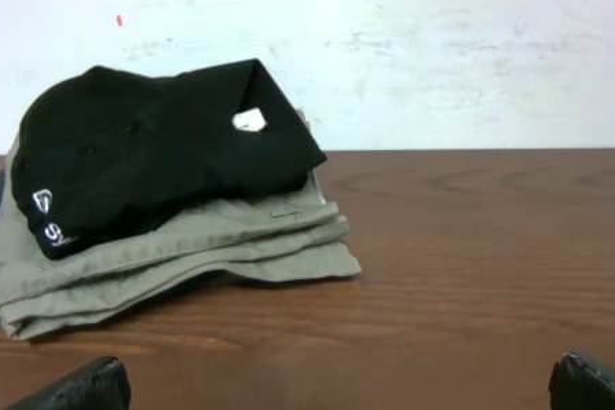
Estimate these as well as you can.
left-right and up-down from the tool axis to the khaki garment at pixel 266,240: left: 6.0 cm, down: 9.9 cm
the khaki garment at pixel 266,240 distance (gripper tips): 26.8 cm
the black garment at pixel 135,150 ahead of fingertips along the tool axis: 25.0 cm
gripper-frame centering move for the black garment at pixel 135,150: left: 15.4 cm, down: 2.8 cm
